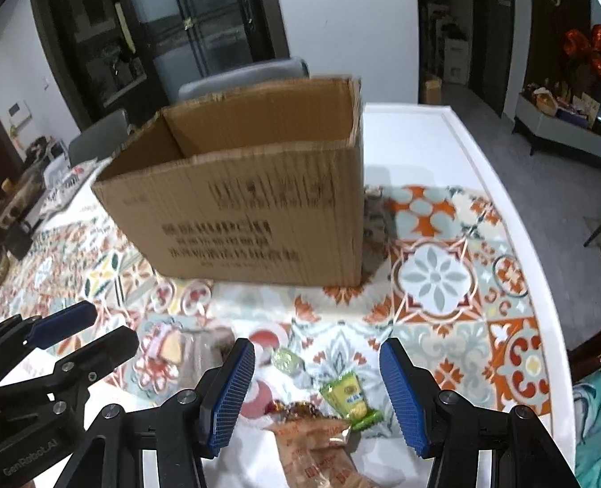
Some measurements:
depth of the point at (455, 379)
=> 17.6 centimeters.
What's the distance to the point at (91, 223) from the camera position?
=> 45.4 centimeters.
In this image, is the point at (275, 151) over 9 centimeters away from the camera? (yes/no)
=> Yes.
How far from the camera would you say the point at (236, 219) is?
=> 19.4 centimeters.
The point at (272, 163) or the point at (403, 215), farther from camera?
=> The point at (403, 215).
